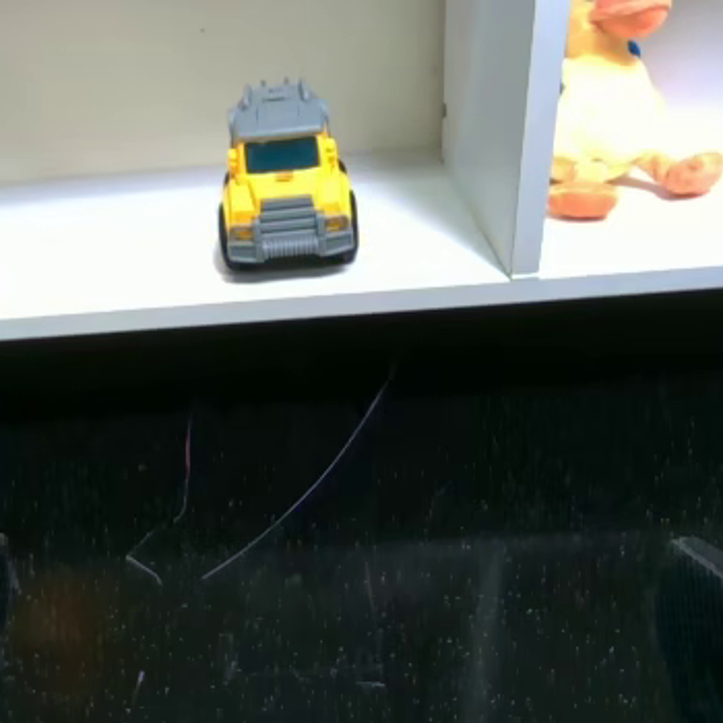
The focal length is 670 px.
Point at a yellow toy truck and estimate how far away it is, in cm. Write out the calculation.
Position in the image: (290, 199)
Endpoints: (280, 86), (290, 261)
Size in the image = sqrt((290 - 280)^2 + (261 - 86)^2) = 175 px
Real size ≈ 7.3 cm
Depth = focal length * real size / size in the image = 670 * 7.3 / 175 = 27.9 cm
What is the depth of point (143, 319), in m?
0.302
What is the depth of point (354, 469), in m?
0.340
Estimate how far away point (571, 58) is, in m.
0.352
